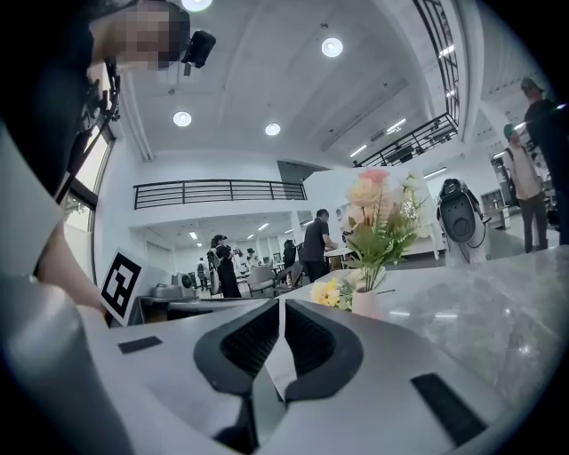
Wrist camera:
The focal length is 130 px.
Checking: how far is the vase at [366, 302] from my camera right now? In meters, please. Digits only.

0.19

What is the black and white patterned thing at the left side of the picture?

It is a square printed marker, like a fiducial tag.

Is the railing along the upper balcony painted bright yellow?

No, it's black.

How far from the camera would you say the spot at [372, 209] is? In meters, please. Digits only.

0.15

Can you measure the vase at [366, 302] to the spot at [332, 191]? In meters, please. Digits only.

4.04

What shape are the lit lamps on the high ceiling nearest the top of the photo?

They are round.

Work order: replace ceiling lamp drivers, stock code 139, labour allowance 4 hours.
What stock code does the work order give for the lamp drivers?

Stock code 139

